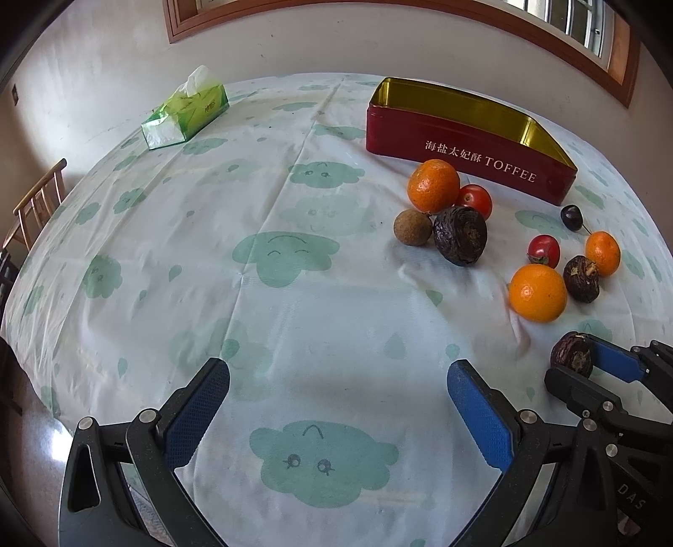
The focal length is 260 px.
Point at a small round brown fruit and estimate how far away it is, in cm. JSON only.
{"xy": [412, 227], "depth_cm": 15.1}
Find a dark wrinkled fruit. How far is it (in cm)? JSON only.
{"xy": [461, 234], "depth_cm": 14.2}
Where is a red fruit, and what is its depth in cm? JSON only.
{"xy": [473, 196], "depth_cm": 16.1}
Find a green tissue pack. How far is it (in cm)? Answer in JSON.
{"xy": [200, 99], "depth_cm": 28.6}
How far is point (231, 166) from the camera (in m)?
0.23
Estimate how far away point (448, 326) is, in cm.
13.4
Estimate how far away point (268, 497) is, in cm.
8.8
